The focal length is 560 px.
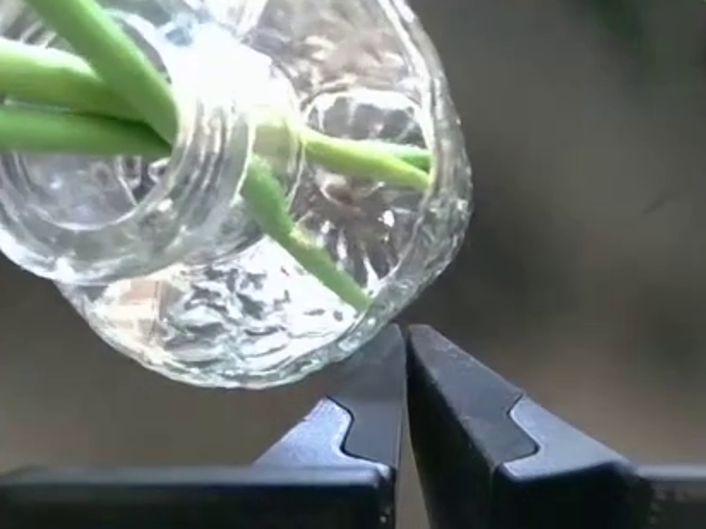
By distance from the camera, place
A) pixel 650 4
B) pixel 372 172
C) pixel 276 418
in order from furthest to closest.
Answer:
pixel 276 418 > pixel 650 4 > pixel 372 172

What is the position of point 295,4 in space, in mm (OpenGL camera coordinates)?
(-9, 40, -86)

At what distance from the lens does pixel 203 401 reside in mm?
169

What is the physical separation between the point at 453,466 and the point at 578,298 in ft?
0.268

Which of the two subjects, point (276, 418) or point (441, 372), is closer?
point (441, 372)

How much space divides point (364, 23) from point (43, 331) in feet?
0.495

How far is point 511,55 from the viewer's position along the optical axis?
0.463 feet

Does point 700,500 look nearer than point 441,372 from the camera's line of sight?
Yes

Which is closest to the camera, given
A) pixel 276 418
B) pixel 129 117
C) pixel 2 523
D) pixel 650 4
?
pixel 2 523

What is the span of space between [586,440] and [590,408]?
3.39 inches

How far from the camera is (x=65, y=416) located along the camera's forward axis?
0.597 ft

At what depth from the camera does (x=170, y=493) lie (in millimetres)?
33

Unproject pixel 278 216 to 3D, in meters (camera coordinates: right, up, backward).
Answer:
(-0.011, 0.007, -0.082)

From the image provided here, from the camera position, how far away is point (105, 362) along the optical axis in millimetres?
177

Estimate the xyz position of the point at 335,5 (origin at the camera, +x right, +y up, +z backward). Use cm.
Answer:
(-0.3, 4.1, -8.8)

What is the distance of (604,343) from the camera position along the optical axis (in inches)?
5.50

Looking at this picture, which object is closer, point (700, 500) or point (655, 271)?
point (700, 500)

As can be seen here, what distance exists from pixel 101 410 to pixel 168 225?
13.2cm

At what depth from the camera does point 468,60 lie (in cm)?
14.4

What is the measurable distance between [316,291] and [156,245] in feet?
0.090

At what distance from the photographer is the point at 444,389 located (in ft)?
0.255

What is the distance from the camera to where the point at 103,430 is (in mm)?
179

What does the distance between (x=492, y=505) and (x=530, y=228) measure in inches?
3.70
